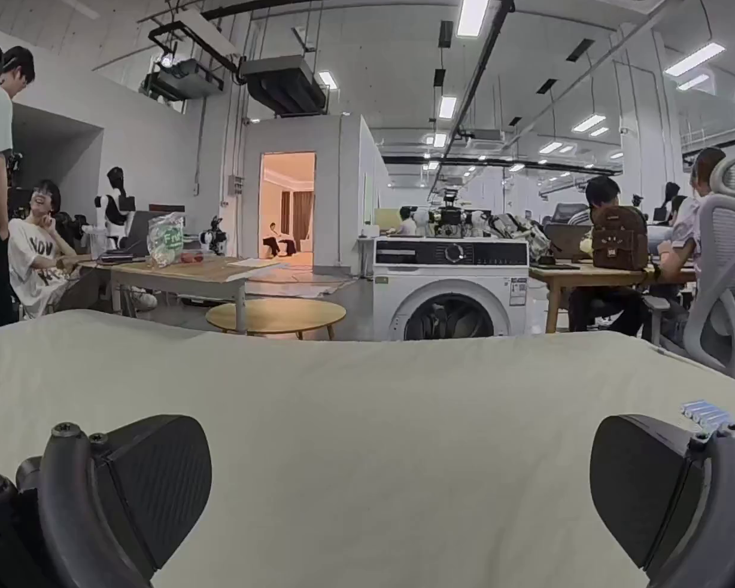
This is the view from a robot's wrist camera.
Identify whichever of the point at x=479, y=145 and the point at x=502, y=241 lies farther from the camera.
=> point at x=479, y=145
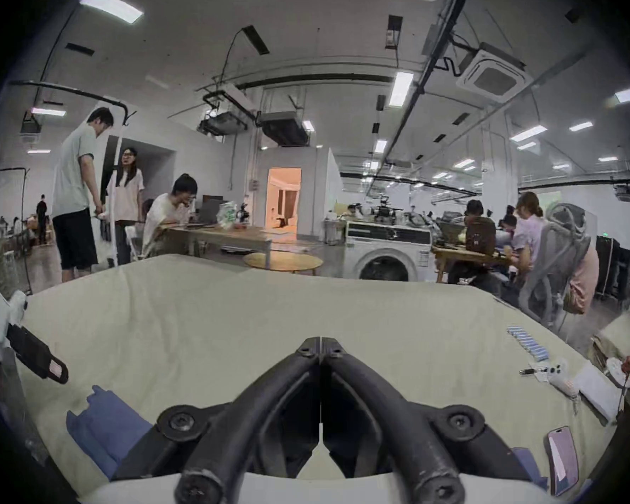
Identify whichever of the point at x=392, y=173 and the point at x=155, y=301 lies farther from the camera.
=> point at x=392, y=173
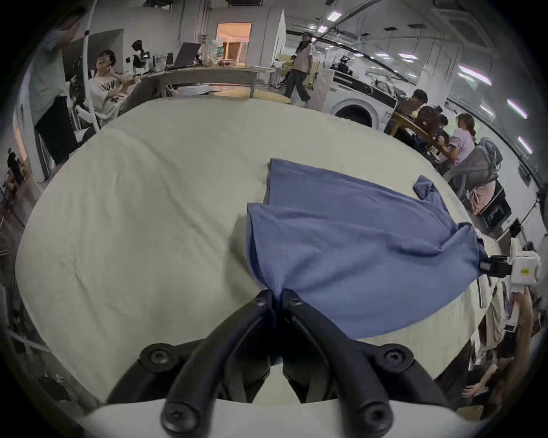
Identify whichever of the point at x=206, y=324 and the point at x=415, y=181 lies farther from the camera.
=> point at x=415, y=181
